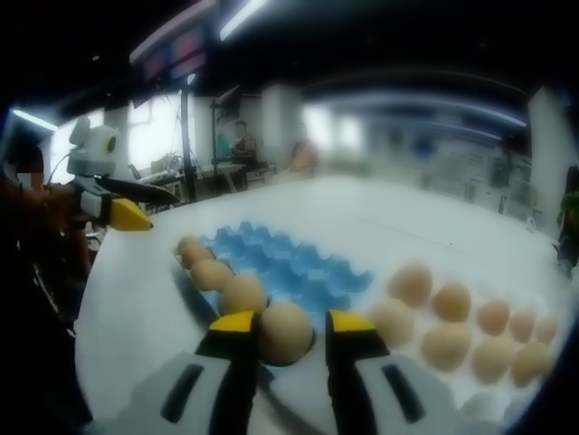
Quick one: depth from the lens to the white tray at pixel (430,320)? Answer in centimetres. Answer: 11.1 centimetres.
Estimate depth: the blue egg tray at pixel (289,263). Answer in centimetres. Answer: 20.2 centimetres.
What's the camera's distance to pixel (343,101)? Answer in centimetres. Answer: 445.2 centimetres.
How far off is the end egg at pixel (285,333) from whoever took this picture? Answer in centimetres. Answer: 10.5 centimetres.
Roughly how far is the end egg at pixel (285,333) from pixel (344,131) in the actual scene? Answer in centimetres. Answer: 662.2 centimetres.
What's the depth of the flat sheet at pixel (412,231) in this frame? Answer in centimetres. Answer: 34.4 centimetres.
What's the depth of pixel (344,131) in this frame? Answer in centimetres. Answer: 566.2 centimetres.
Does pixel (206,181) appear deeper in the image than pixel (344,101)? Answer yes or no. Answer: No.
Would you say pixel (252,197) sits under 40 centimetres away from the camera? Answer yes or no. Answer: No.
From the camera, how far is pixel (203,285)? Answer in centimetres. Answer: 15.4 centimetres.
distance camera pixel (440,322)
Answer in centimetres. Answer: 10.3 centimetres.
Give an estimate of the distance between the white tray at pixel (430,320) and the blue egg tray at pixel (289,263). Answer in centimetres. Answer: 15.2 centimetres.
